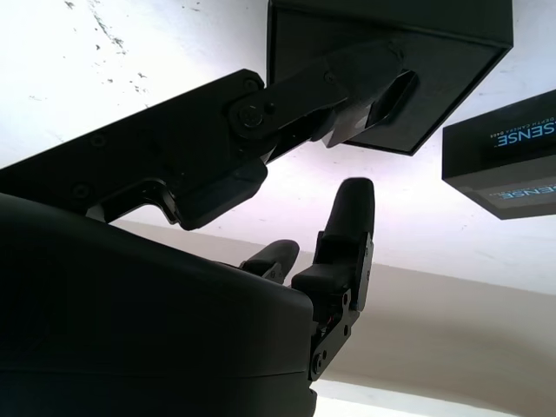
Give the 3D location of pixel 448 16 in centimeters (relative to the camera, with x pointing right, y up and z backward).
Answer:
(5.9, 7.0, -12.3)

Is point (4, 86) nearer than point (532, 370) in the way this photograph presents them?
Yes

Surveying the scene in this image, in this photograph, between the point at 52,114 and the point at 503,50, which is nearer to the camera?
the point at 503,50

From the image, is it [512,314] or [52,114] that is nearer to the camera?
[52,114]

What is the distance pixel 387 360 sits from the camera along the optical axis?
0.732m

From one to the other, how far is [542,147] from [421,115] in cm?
7.6

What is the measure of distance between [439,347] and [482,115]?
2.193ft

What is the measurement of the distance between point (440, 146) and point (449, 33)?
147mm

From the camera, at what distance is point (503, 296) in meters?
0.736

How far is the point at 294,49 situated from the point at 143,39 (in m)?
0.108

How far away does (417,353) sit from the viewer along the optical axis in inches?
28.91

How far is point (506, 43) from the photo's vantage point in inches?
4.78

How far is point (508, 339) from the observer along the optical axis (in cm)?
73.9

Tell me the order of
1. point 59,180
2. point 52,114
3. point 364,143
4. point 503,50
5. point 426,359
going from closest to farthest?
point 59,180, point 503,50, point 364,143, point 52,114, point 426,359

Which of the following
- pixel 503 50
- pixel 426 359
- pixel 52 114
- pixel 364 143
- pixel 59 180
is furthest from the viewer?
pixel 426 359

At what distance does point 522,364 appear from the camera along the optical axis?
2.433ft

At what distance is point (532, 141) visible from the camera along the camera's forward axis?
18.7 centimetres

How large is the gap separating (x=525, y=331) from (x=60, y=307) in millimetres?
923

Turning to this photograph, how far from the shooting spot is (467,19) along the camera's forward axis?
4.83 inches

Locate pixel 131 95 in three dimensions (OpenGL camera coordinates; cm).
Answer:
(-11.4, 8.4, -25.2)

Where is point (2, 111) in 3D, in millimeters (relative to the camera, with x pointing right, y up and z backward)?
(-254, 88, -303)

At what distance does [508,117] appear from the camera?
19.9cm

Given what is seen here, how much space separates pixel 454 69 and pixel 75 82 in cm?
25.0
